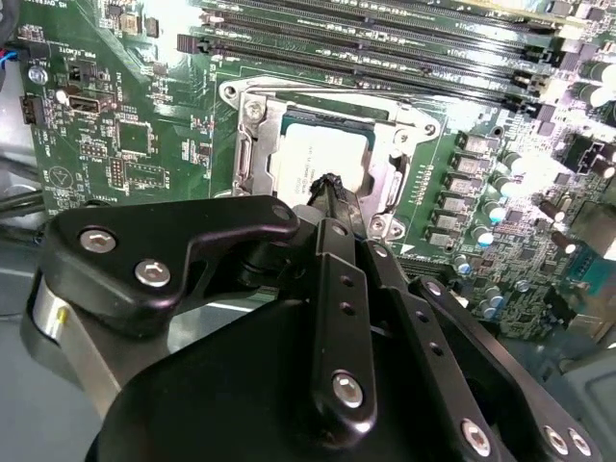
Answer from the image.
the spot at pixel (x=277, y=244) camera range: 4.4 inches
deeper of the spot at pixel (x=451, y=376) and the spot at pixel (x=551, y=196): the spot at pixel (x=551, y=196)
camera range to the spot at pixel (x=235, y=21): 6.2 inches
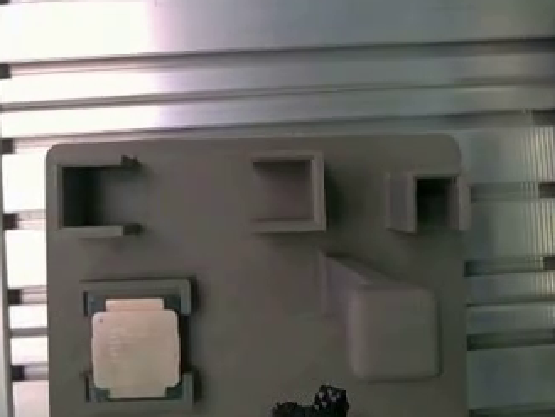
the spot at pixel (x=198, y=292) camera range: 13.8 inches
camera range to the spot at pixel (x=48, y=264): 13.6 inches
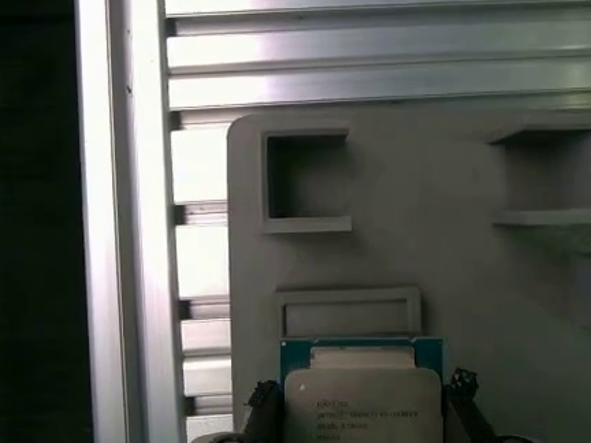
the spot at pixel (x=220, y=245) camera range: 9.1 inches
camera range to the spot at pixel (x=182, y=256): 9.1 inches
